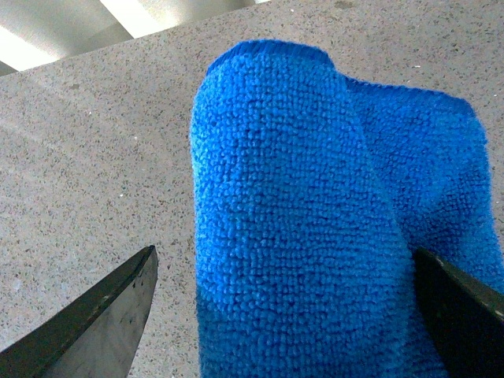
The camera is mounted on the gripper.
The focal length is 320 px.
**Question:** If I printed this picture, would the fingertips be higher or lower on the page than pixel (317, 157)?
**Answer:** Lower

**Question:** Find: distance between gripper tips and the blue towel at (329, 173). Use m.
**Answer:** Around 0.03 meters

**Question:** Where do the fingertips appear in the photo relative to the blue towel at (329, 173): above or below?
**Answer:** Below

